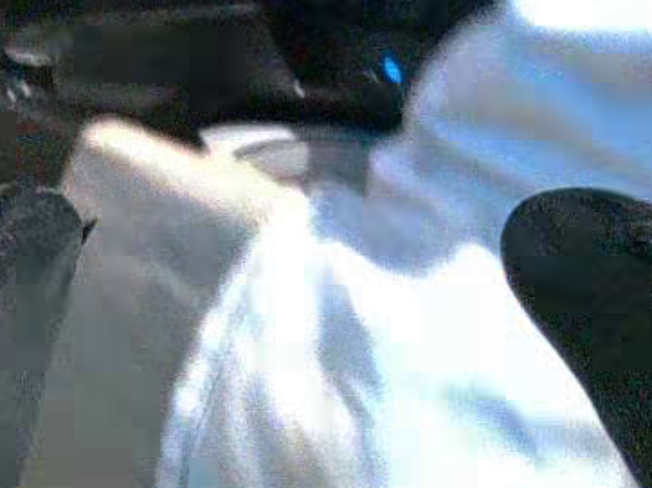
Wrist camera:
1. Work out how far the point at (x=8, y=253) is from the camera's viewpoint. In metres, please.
Around 0.076 m.
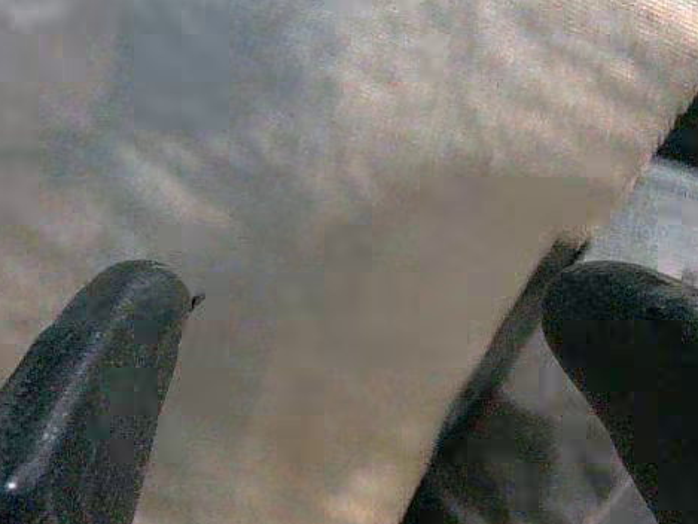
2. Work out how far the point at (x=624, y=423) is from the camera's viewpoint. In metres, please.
Around 0.087 m.
